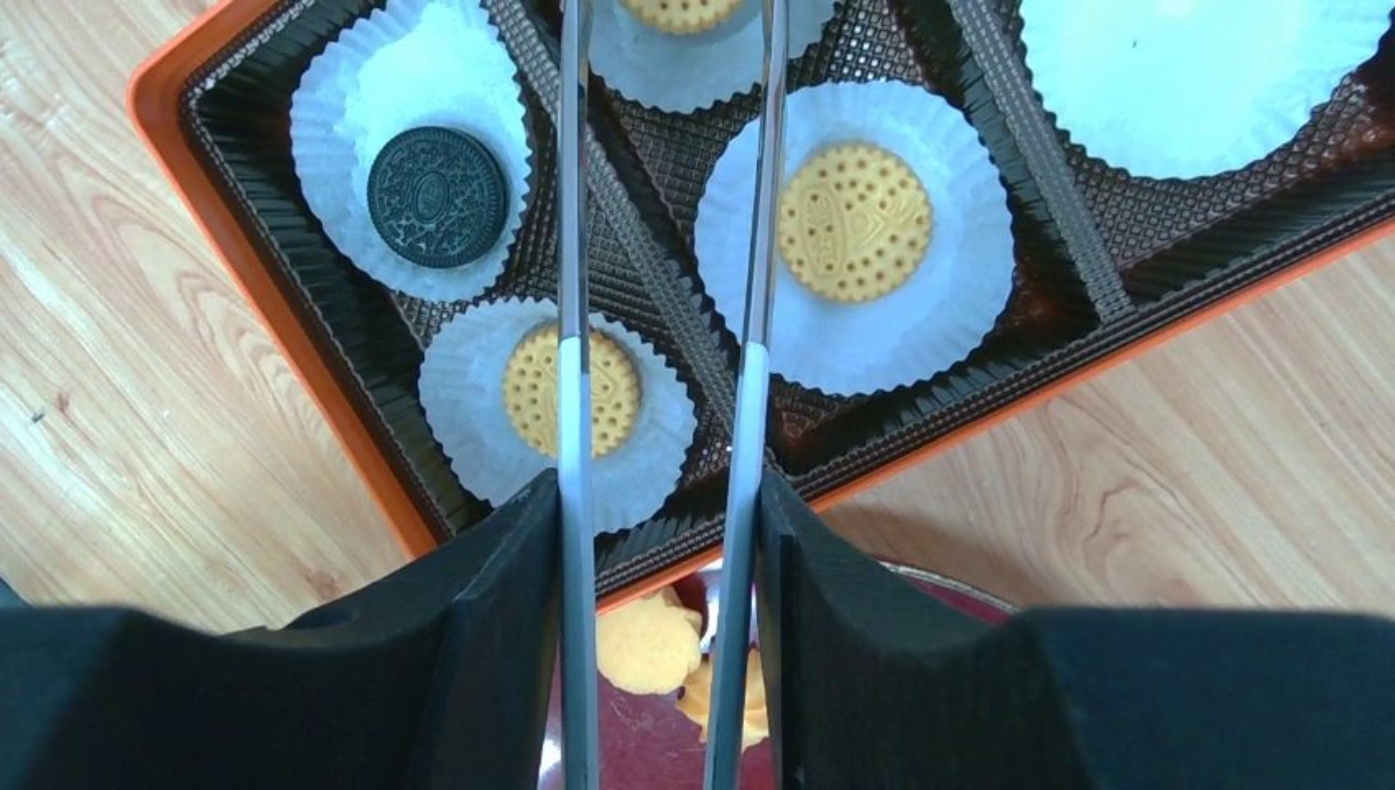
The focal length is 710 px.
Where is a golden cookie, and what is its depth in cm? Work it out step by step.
Position in the image: (854, 201)
Opposite edges: (853, 144), (853, 302)
Apparent size = 302 - 144 = 158 px
Actual size ≈ 4.8 cm
Distance from the camera = focal length × actual size / apparent size = 710 × 4.8 / 158 = 21.6 cm
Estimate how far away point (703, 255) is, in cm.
22.2
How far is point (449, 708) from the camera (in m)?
0.065
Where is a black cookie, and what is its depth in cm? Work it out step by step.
Position in the image: (438, 188)
Opposite edges: (437, 127), (437, 267)
Apparent size = 267 - 127 = 140 px
Actual size ≈ 4.5 cm
Distance from the camera = focal length × actual size / apparent size = 710 × 4.5 / 140 = 22.8 cm
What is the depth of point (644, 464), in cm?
24.4
